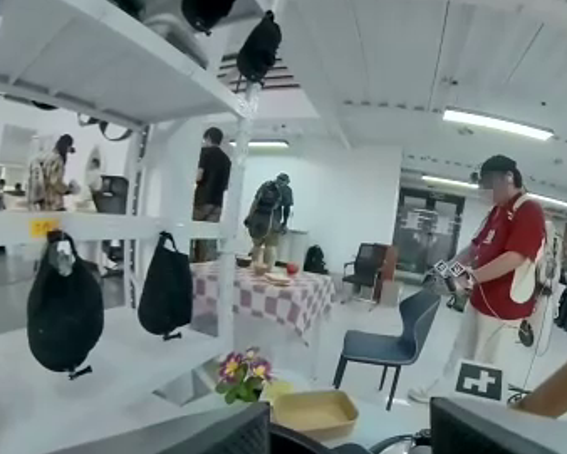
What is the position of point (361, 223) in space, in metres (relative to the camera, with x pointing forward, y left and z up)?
(4.168, -1.299, 0.082)

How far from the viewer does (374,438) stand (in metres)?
0.366

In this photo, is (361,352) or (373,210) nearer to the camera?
(361,352)

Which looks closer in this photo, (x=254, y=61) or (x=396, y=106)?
(x=254, y=61)

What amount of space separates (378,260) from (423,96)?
2389mm

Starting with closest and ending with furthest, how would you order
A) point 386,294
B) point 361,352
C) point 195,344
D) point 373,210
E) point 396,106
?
point 195,344 → point 361,352 → point 396,106 → point 386,294 → point 373,210

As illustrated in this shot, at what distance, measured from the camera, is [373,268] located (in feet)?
12.082

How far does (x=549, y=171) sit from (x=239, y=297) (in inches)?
196.62

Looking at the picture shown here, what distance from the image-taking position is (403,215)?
425.5 cm

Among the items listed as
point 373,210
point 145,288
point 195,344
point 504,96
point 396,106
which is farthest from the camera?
point 373,210

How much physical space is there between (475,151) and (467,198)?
894mm

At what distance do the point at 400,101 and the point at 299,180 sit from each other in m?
2.174

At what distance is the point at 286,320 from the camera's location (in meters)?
1.107

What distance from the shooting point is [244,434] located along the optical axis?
2.51 inches

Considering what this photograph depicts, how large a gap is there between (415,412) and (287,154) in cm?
439.2

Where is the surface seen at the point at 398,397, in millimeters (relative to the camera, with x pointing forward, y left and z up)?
(1398, -771, -1210)

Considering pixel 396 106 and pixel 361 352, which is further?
pixel 396 106

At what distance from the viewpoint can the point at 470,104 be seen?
2405 mm

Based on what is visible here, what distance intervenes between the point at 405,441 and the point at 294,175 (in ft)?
14.878

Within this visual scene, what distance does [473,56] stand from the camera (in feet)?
5.672

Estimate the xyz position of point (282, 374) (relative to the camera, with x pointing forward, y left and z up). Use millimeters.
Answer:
(605, 17, -385)

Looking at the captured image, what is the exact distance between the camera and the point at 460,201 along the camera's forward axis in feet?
12.740

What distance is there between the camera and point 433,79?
7.504 feet
